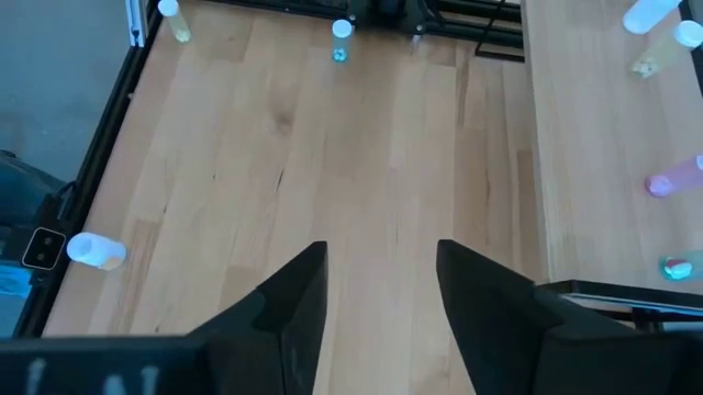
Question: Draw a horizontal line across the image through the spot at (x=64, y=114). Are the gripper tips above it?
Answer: No.

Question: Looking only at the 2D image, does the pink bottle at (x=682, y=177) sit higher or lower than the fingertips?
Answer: The pink bottle at (x=682, y=177) is higher in the 2D image.

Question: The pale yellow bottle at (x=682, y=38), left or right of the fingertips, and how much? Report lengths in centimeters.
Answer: Should be 31.5cm right.

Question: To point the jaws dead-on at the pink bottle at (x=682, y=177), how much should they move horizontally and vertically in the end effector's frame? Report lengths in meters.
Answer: Go 0.292m right and 0.043m down.

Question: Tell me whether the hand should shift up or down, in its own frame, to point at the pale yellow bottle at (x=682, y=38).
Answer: Go up.

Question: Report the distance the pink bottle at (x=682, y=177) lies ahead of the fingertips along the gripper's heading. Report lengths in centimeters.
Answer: 21.0cm ahead.

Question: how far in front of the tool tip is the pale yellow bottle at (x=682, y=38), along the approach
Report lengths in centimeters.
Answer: About 28.1cm.

